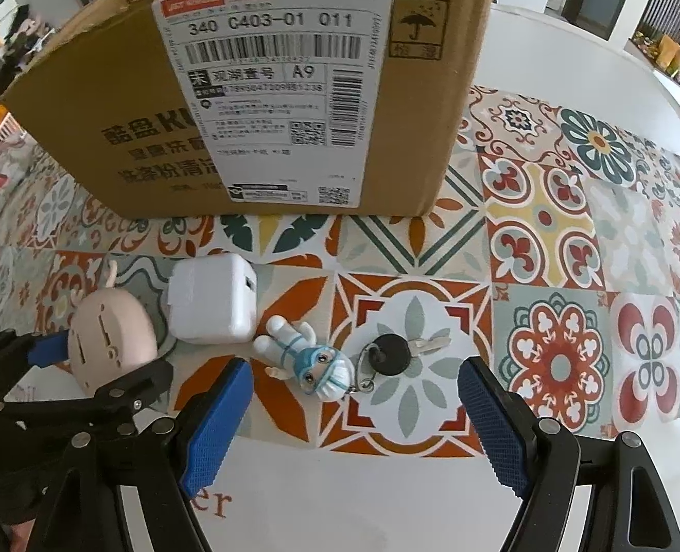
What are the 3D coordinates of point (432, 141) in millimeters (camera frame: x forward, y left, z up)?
(121, -39, 57)

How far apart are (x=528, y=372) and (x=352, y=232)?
0.433 ft

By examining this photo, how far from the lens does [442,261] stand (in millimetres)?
177

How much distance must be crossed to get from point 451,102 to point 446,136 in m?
0.02

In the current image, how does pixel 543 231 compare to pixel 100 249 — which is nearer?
pixel 543 231

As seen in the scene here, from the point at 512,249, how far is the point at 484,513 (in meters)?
0.16

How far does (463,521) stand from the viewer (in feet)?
0.41

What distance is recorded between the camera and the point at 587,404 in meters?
0.14

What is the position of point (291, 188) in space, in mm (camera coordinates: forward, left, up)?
(164, 26, 47)

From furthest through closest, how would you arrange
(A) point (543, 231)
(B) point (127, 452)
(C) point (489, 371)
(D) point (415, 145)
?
1. (A) point (543, 231)
2. (D) point (415, 145)
3. (C) point (489, 371)
4. (B) point (127, 452)

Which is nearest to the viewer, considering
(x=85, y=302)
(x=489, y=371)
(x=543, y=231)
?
(x=489, y=371)

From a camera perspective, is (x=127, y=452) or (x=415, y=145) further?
(x=415, y=145)

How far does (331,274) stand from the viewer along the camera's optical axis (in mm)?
180

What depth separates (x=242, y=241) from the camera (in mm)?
193

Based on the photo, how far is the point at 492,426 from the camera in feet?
0.26

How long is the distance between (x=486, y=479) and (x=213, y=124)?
0.22 metres

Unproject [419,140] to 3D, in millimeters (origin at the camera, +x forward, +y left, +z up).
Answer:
(121, -33, 57)

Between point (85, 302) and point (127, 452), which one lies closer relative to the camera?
point (127, 452)

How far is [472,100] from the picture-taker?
22.5cm

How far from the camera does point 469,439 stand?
141 millimetres

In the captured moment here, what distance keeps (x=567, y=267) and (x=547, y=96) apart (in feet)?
0.64

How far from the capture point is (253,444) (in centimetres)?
15.0

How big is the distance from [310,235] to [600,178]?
242 millimetres
